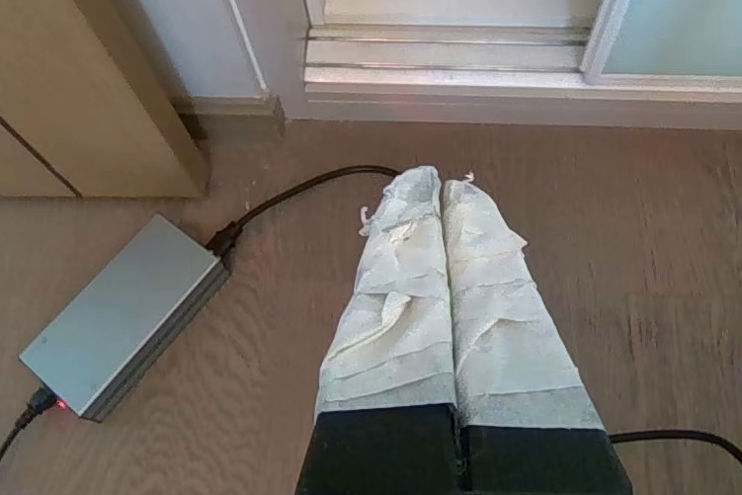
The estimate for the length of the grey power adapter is 8.3 inches.
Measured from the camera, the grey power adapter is 27.2 inches away.
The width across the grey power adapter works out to 4.3 inches.
